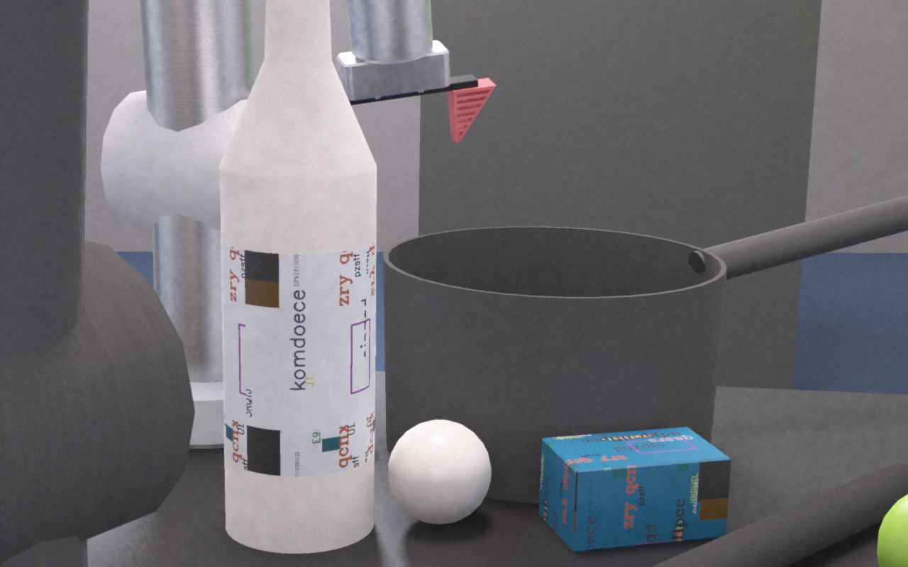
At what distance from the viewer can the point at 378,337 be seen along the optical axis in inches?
135.87

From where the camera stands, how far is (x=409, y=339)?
0.799 meters

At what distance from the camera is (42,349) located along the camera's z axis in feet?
1.373

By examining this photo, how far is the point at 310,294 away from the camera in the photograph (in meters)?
0.678

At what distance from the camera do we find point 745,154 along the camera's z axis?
2.557 meters

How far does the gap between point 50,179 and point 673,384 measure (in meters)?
0.449

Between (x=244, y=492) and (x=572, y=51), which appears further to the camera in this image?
(x=572, y=51)

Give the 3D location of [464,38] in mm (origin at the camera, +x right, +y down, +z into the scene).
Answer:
(18, -434, 2555)

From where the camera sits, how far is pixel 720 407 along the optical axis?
94.8 centimetres

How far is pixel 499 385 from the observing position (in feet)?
2.511

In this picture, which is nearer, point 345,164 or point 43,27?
point 43,27

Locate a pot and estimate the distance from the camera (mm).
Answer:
[572, 344], 754 mm

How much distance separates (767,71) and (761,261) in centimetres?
171.6

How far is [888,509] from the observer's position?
29.39 inches

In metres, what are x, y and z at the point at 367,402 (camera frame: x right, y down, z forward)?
(-0.043, 0.059, 0.713)

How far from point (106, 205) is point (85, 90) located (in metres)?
4.003

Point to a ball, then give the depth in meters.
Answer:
[439, 472], 0.718 meters

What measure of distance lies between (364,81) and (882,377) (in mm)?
2384

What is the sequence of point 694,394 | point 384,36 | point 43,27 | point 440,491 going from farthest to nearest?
point 384,36, point 694,394, point 440,491, point 43,27
